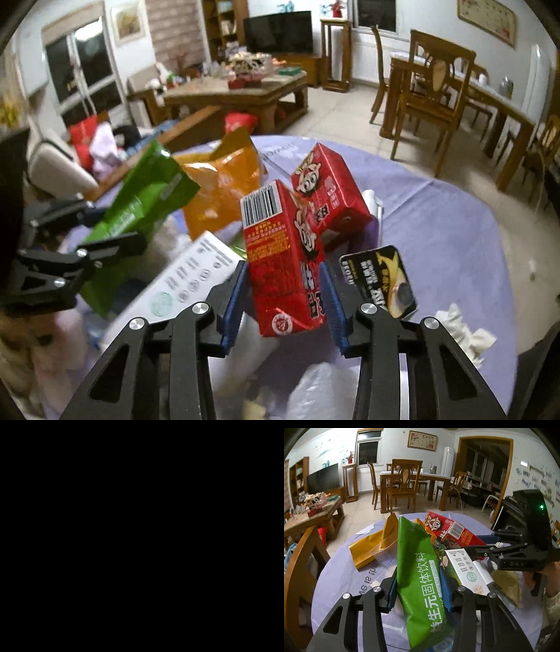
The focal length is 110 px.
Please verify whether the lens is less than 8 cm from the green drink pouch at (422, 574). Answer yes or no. No
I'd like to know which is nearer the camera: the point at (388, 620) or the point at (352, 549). The point at (388, 620)
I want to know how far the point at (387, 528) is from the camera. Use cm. About 20.9 cm
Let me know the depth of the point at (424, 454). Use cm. About 251.9 cm
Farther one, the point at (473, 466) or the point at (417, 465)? The point at (473, 466)
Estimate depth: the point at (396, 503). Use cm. About 213.5 cm
